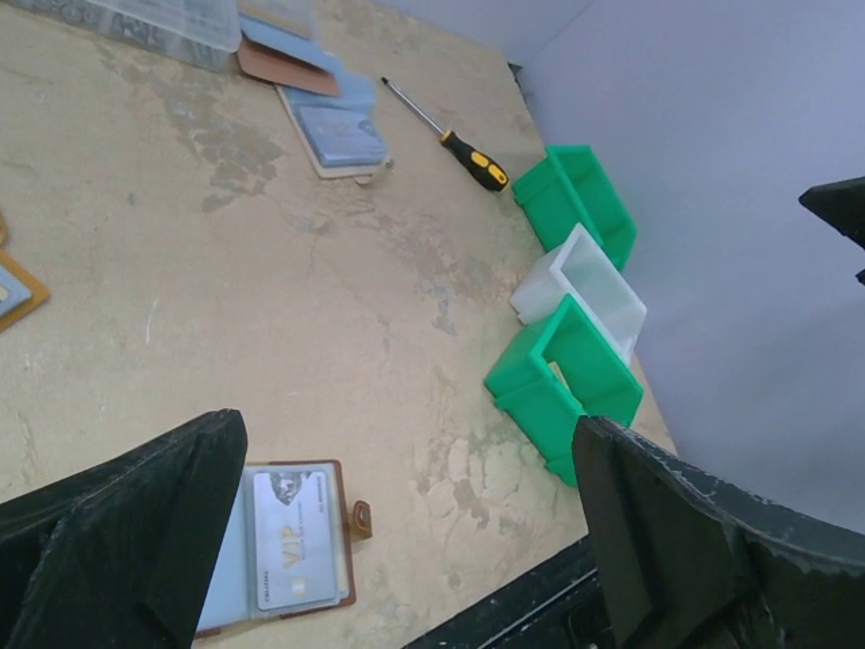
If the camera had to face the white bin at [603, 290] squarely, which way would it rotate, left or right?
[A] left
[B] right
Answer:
B
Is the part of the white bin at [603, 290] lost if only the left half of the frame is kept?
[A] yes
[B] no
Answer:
A
